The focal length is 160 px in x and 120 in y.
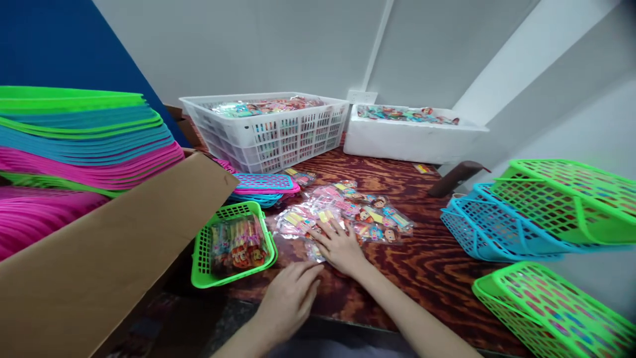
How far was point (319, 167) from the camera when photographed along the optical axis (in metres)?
0.731

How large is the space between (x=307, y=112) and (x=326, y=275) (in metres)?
0.665

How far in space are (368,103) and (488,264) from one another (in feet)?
3.482

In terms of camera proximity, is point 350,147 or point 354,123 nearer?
point 354,123

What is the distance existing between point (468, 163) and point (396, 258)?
1.477 feet

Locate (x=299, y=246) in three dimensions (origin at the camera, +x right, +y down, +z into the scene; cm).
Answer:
(-3.7, 24.0, 40.9)

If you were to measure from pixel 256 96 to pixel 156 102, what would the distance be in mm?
501

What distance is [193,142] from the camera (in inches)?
31.65

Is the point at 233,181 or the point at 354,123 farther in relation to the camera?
the point at 354,123

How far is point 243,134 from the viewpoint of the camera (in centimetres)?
45.4

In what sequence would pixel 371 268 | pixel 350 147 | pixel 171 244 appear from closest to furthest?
pixel 171 244 → pixel 371 268 → pixel 350 147

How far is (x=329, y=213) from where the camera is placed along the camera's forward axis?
0.467m

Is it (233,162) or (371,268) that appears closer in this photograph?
(371,268)

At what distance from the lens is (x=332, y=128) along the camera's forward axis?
0.771 meters

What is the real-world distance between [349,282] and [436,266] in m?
0.232

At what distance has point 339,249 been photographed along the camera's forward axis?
0.356 meters

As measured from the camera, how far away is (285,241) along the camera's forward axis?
1.369 feet

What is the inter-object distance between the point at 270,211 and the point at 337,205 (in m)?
0.217

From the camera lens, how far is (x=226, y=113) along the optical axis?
50.7 centimetres

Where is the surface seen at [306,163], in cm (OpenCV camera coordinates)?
(-3.3, -9.4, 75.6)

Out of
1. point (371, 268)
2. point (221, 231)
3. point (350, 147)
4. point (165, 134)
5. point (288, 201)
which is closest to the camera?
point (165, 134)

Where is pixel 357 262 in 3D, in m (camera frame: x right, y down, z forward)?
(0.095, 0.238, 0.330)

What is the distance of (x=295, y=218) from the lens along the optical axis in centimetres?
46.0
